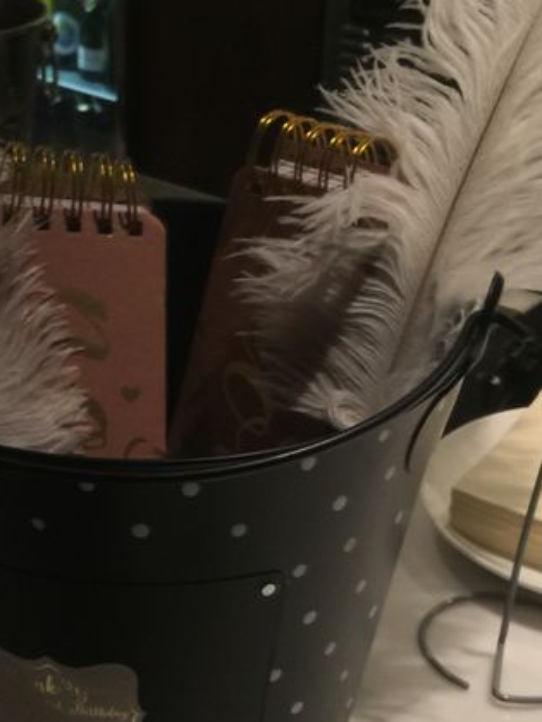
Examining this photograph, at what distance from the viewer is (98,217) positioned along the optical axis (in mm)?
561

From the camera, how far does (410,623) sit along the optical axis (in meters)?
0.68

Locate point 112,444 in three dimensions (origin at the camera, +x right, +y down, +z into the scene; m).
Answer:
(-0.07, 0.04, 0.60)

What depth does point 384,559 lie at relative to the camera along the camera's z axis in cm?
52

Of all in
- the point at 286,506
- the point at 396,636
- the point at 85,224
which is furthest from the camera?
the point at 396,636

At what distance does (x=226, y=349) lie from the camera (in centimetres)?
61

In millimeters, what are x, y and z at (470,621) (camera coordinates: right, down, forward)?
(96, 125, 681)

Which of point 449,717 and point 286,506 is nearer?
point 286,506

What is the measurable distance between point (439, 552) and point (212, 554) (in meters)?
0.32

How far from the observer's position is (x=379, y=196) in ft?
1.68

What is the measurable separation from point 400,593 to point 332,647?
0.67 ft

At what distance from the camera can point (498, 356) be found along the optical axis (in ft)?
2.13

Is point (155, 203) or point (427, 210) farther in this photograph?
point (155, 203)

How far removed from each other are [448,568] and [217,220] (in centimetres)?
22

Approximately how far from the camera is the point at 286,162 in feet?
1.94

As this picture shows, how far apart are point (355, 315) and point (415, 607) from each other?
0.21 metres

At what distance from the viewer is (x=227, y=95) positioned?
2.85 meters

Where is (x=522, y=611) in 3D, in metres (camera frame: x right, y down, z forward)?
(0.12, 0.12, 0.69)

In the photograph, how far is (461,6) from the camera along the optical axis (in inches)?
20.8

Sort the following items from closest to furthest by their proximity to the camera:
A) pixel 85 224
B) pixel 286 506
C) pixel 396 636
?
pixel 286 506 → pixel 85 224 → pixel 396 636

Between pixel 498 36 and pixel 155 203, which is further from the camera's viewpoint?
pixel 155 203

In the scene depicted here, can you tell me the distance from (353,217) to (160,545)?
0.49 ft

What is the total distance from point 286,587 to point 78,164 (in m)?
0.20
